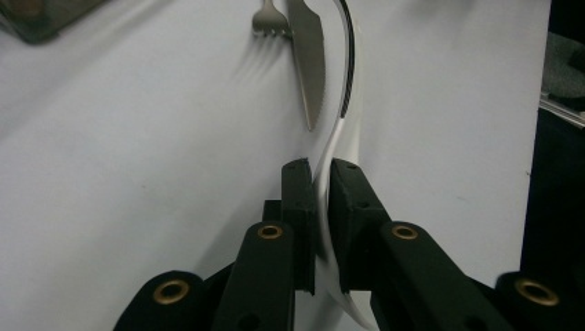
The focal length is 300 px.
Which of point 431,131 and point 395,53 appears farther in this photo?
point 395,53

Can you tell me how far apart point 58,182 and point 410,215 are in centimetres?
16.2

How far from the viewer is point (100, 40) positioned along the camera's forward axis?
0.17m

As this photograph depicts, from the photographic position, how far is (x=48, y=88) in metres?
0.15

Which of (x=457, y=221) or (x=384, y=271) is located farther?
(x=457, y=221)

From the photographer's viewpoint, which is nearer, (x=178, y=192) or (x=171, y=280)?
(x=171, y=280)

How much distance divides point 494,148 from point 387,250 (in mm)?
140

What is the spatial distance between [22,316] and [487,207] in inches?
7.96

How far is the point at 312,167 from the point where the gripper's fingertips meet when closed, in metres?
0.03

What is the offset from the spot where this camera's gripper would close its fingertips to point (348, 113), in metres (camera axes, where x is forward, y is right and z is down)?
(0.039, 0.019, -0.034)

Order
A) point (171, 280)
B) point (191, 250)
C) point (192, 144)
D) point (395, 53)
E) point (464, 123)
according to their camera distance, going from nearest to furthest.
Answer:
point (171, 280), point (191, 250), point (192, 144), point (464, 123), point (395, 53)

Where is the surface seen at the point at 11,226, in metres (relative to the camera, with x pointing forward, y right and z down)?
(0.122, -0.115, 0.025)

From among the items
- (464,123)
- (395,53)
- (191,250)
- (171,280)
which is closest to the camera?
(171,280)

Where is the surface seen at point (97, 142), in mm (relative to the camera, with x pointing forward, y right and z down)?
(143, -94, -11)

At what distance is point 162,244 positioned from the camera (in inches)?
4.91

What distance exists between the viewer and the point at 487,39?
0.21 metres

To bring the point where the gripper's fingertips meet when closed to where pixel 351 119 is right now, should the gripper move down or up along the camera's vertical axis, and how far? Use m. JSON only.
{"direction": "up", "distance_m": 0.031}

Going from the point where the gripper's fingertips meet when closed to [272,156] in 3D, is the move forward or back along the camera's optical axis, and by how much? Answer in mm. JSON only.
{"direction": "forward", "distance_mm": 37}

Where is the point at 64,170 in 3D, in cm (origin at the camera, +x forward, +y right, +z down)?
(13.5, -10.4, 0.2)

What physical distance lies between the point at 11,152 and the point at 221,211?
101mm

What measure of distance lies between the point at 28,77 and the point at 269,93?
12.8cm

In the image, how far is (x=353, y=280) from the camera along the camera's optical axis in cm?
7.9

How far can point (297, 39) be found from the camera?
0.603 ft

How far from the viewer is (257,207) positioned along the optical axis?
13.7 cm

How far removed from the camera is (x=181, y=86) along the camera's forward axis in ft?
0.54

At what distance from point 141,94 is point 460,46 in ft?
0.68

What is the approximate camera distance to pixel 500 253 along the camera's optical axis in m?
0.14
